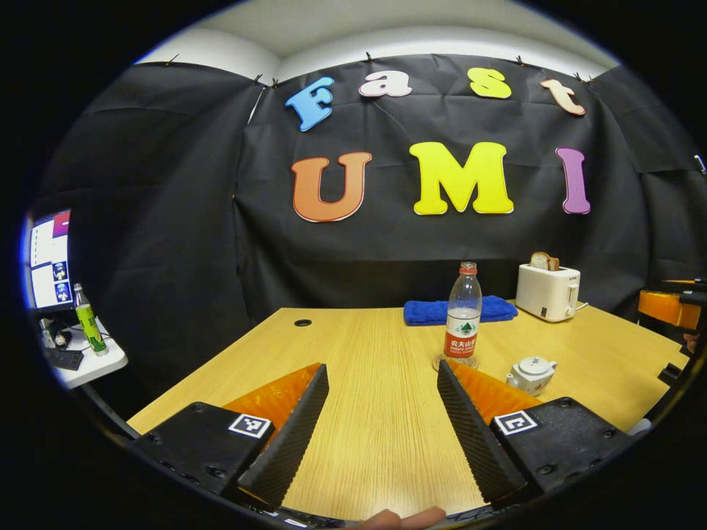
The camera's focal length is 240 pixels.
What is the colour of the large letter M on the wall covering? Yellow
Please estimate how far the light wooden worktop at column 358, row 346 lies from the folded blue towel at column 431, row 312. 260 mm.
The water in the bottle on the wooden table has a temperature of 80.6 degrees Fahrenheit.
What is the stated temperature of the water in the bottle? 80.6 degrees Fahrenheit
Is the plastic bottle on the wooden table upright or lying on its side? The plastic bottle is standing upright.
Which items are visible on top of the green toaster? The toaster is white; it holds bread.
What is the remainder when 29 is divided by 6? The remainder is 5.
